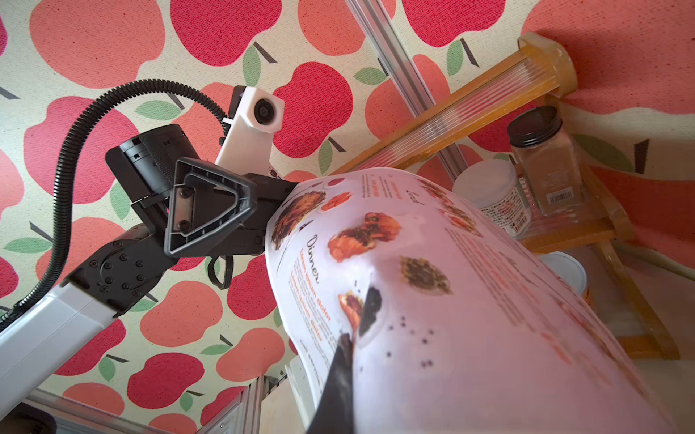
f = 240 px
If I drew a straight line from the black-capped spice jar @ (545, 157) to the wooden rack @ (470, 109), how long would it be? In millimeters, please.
The Euclidean distance from the black-capped spice jar @ (545, 157) to the wooden rack @ (470, 109) measures 88mm.
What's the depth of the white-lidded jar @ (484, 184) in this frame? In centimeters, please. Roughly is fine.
The white-lidded jar @ (484, 184) has a depth from the camera of 28cm.
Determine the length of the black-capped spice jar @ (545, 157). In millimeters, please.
Lengthwise, the black-capped spice jar @ (545, 157) comes in at around 106mm.
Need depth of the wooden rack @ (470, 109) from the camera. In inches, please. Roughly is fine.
The camera is separated from the wooden rack @ (470, 109) by 11in.
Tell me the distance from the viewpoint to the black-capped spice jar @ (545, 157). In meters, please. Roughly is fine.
In this image, the depth of the black-capped spice jar @ (545, 157) is roughly 0.24m.
